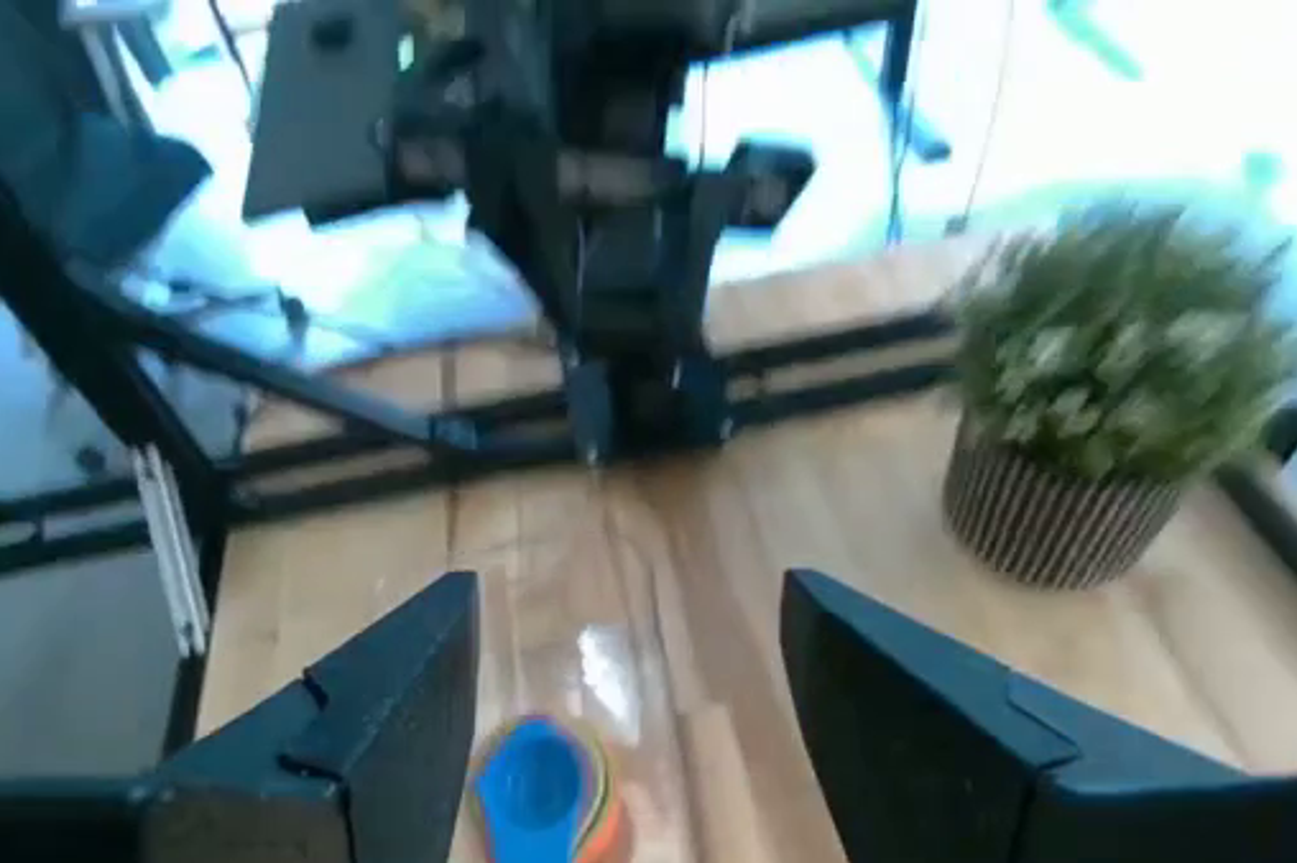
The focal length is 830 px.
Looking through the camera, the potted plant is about 39 centimetres away.
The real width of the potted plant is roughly 16 centimetres.
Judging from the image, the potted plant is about 23 centimetres long.
